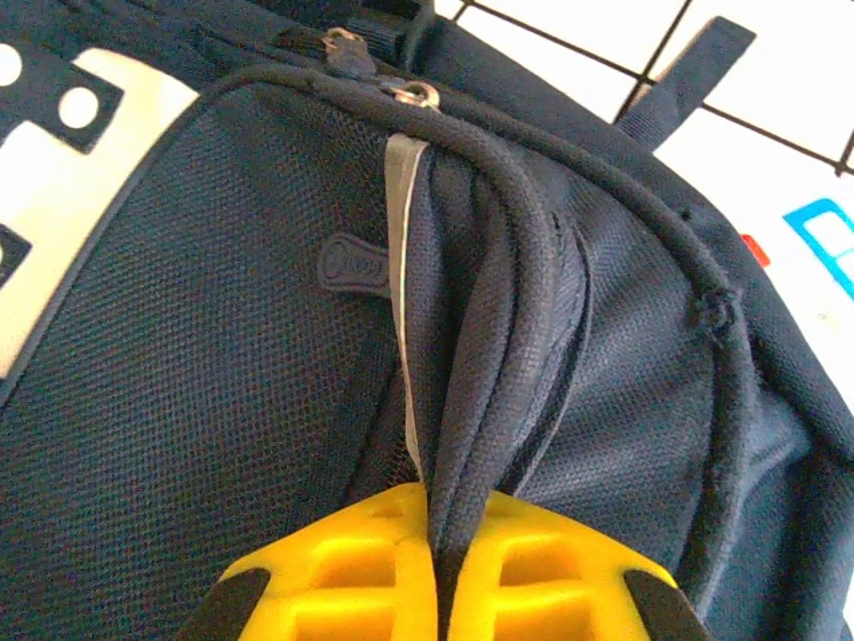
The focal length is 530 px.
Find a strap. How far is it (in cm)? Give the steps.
Location: (703, 63)
Opposite edges: (672, 66), (705, 97)
Span in the image = sqrt((705 - 672)^2 + (97 - 66)^2) = 45 px
True span ≈ 2.3 cm
Depth = focal length * true span / span in the image = 530 * 2.3 / 45 = 27.1 cm
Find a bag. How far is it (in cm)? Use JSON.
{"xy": [303, 263], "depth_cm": 14.2}
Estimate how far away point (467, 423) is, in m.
0.074
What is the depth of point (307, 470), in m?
0.132
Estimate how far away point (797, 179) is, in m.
0.242
